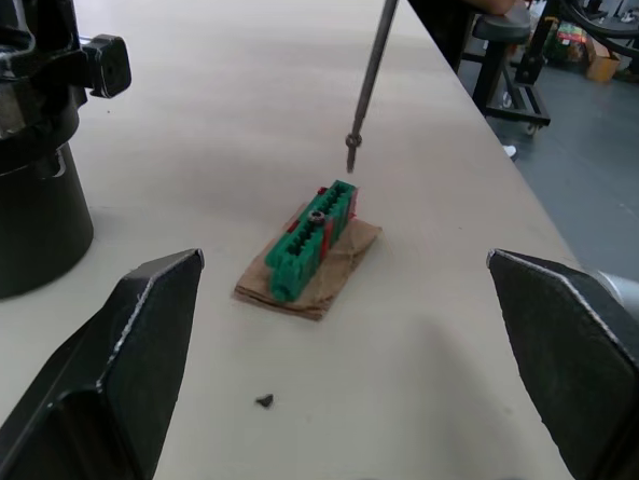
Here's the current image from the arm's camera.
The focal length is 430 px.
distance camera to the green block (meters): 0.12
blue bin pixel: Not in the image.
